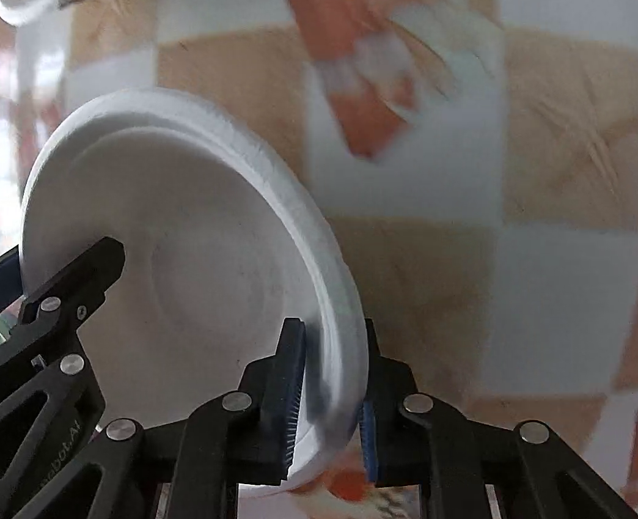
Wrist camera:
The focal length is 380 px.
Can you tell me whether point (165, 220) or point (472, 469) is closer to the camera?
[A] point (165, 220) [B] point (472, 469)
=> B
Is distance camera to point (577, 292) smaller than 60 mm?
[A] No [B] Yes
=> A
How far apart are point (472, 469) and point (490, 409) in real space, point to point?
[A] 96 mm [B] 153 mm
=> A
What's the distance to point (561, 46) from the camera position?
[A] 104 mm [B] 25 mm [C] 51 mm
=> A
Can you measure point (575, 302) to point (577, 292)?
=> 4 mm.
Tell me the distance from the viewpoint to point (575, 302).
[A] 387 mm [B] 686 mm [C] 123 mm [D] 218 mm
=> C
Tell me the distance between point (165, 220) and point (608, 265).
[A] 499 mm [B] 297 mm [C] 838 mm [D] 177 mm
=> D
